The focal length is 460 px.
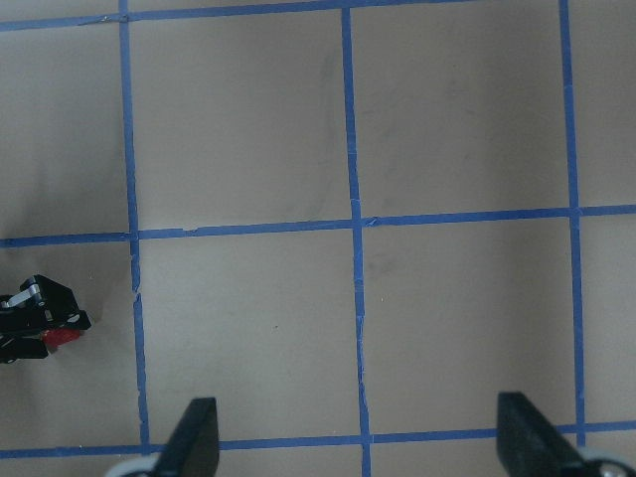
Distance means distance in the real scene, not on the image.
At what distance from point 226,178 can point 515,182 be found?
312 mm

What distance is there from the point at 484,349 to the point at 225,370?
0.934 feet

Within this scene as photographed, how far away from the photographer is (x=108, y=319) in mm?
506

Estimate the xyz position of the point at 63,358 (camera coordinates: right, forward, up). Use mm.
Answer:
(-283, 507, -130)

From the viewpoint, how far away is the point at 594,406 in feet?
1.65

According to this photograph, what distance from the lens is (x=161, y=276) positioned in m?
0.50

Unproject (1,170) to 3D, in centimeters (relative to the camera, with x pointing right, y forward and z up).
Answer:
(-34.8, 50.2, 7.6)

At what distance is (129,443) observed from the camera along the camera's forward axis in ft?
1.67

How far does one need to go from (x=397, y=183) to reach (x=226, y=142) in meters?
0.19

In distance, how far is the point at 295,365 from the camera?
0.51 meters

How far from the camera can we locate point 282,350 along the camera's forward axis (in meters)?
0.51

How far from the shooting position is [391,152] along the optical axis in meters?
0.50

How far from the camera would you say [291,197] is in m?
0.50

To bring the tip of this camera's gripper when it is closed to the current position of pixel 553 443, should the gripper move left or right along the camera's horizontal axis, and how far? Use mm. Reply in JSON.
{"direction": "right", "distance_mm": 46}

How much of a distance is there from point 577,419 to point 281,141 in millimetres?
444

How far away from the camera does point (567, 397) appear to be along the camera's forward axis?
1.651 ft

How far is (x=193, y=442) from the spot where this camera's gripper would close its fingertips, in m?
0.06

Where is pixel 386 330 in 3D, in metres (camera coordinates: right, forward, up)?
(0.073, 0.503, -0.098)

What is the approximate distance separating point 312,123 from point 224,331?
0.806 ft

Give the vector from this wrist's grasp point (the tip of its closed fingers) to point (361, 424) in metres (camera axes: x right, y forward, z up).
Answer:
(0.034, 0.347, -0.145)

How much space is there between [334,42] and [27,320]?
0.41 meters

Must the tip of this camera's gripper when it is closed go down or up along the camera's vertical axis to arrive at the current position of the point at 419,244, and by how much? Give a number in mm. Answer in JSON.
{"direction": "up", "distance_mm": 53}
